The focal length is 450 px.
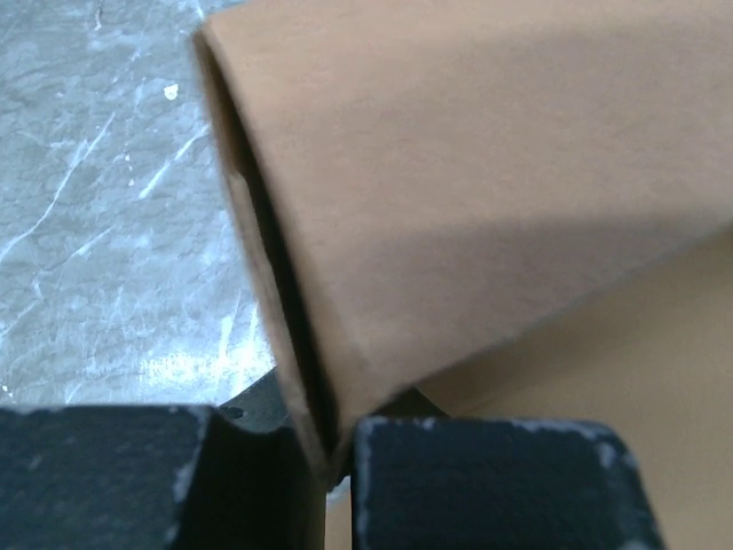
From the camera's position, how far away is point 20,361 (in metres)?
0.220

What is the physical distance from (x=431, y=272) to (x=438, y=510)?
46mm

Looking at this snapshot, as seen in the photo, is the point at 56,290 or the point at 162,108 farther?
the point at 162,108

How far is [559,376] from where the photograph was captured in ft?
0.705

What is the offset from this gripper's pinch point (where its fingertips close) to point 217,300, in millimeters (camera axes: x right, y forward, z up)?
(-71, 82, 6)

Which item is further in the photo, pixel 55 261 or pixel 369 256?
pixel 55 261

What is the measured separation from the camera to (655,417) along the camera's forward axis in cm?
20.9

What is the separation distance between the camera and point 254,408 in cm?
7.7

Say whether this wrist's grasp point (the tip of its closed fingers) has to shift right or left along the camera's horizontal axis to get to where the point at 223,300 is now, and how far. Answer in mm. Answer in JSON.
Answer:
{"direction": "left", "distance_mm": 67}

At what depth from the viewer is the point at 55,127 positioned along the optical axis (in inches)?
10.01

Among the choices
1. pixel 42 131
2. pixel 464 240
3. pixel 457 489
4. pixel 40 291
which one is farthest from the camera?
pixel 42 131

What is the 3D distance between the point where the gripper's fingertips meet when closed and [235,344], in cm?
9.9

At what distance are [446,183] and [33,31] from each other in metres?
0.320

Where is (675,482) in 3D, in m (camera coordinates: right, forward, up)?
(0.142, 0.202, -0.094)

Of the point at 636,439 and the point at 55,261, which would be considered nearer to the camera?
the point at 636,439

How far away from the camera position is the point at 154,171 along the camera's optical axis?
24.9cm

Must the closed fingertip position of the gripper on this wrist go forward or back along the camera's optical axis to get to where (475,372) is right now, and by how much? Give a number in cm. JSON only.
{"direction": "forward", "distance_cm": 6.8}

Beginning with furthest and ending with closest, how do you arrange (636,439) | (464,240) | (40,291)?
(40,291)
(636,439)
(464,240)

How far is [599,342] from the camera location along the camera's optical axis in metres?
0.218

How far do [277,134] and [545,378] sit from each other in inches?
7.25

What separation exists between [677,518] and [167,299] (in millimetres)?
263

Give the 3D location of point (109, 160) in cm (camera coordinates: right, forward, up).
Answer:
(-14.4, 25.0, 6.6)

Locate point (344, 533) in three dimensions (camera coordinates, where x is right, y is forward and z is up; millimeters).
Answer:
(-9, 197, -113)

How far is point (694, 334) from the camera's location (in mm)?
217

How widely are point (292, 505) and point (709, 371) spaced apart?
0.760 feet

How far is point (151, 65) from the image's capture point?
10.53 inches

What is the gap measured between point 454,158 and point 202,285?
187mm
